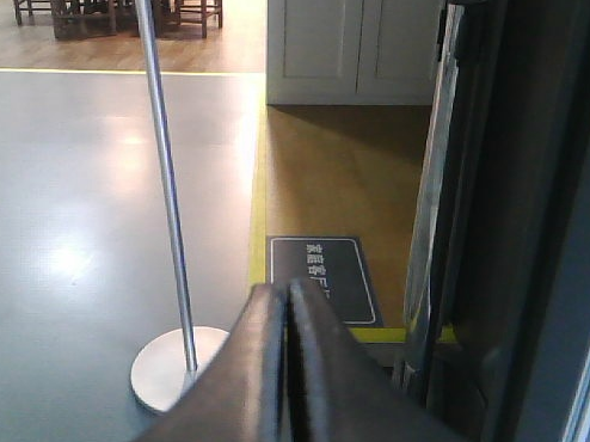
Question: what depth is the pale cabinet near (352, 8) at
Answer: About 2878 millimetres

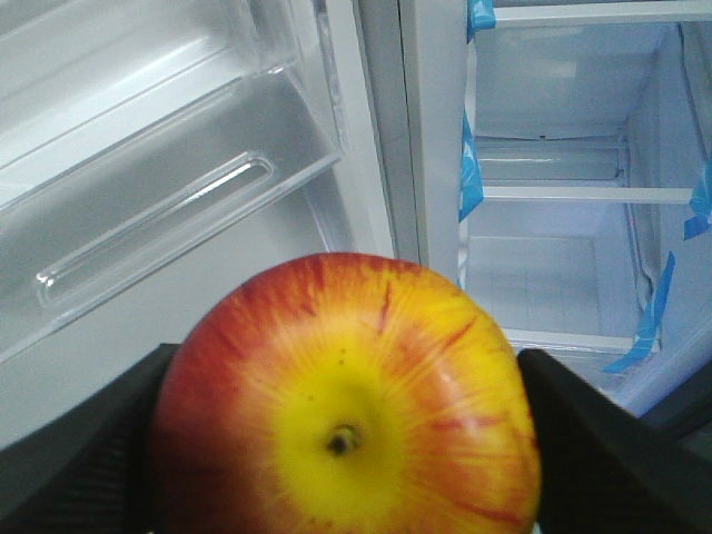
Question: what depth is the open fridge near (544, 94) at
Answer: About 942 millimetres

